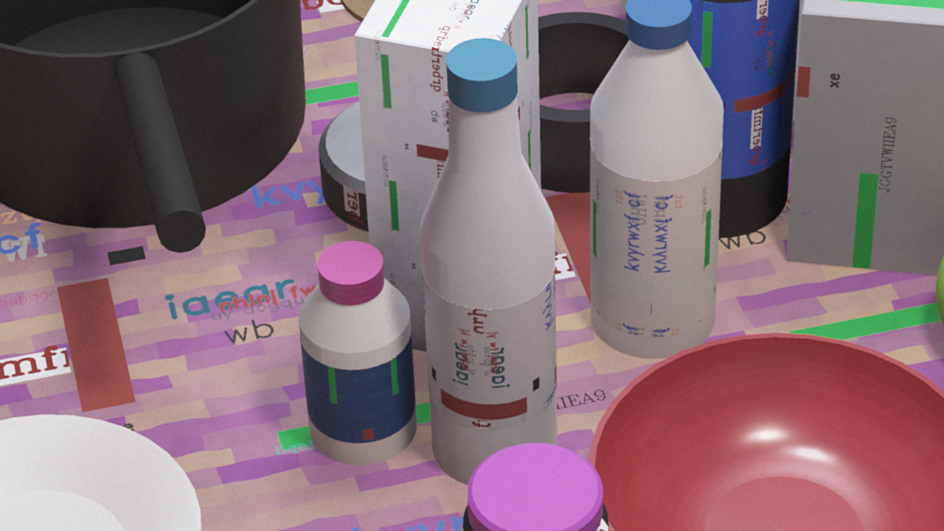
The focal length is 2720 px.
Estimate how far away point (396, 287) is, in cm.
132.8
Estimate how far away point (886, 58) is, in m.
1.298
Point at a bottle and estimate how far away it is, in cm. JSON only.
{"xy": [655, 189], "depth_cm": 127.0}
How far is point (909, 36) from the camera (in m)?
1.287
